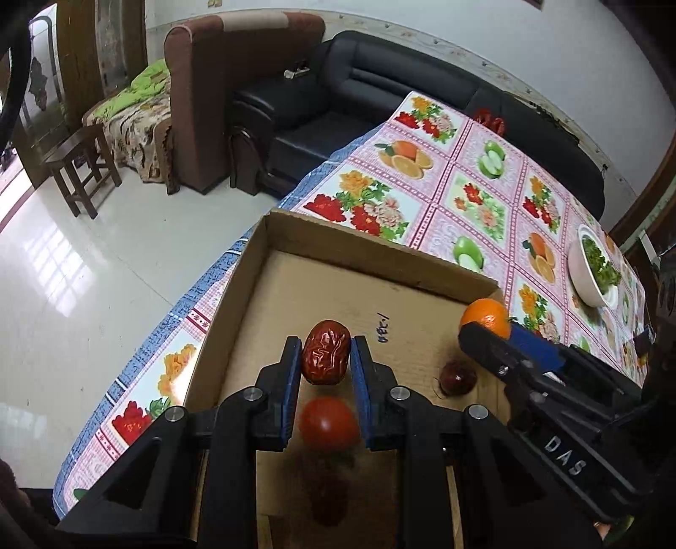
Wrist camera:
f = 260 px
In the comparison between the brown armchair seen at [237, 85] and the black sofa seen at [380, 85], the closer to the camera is the brown armchair.
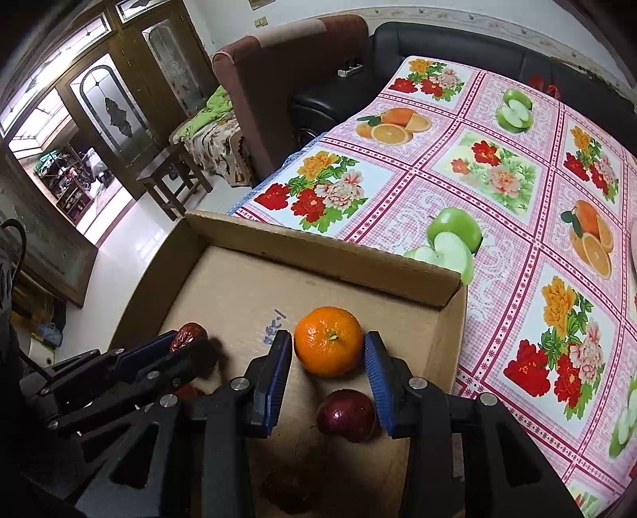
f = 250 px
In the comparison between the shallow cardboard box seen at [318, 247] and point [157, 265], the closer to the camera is the shallow cardboard box seen at [318, 247].
